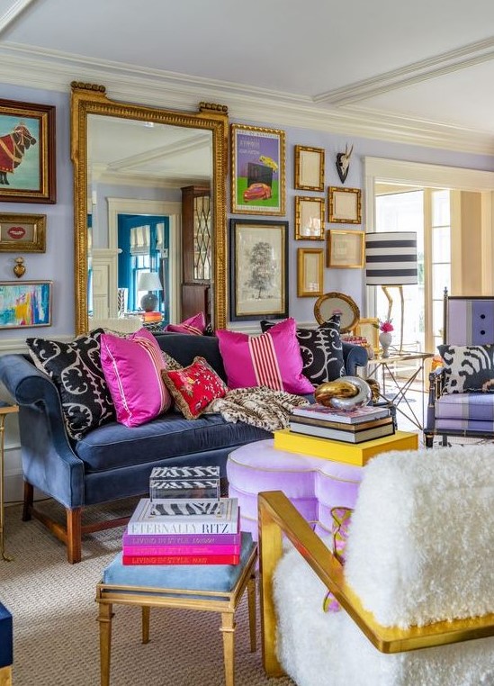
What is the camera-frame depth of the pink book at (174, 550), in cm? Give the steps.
Opposite edges: (122, 551), (240, 549)
Real size parallel to the image plane ≈ 31.7 cm
Apparent size = sqrt((240 - 122)^2 + (551 - 549)^2) = 118 px
Focal length ≈ 740 px
Distance = focal length * real size / apparent size = 740 * 31.7 / 118 = 198.8 cm
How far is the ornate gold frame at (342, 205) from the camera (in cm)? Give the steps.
Opposite edges: (344, 187), (344, 224)
Real size parallel to the image plane ≈ 28.5 cm
Apparent size = 224 - 187 = 37 px
Distance = focal length * real size / apparent size = 740 * 28.5 / 37 = 570.0 cm
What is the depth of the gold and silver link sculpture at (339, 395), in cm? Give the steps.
Opposite edges: (317, 402), (369, 385)
Real size parallel to the image plane ≈ 22.3 cm
Apparent size = sqrt((369 - 317)^2 + (402 - 385)^2) = 55 px
Distance = focal length * real size / apparent size = 740 * 22.3 / 55 = 300.0 cm
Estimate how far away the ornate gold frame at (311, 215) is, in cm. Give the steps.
Opposite edges: (310, 196), (310, 240)
Real size parallel to the image plane ≈ 32.6 cm
Apparent size = 240 - 196 = 44 px
Distance = focal length * real size / apparent size = 740 * 32.6 / 44 = 548.3 cm
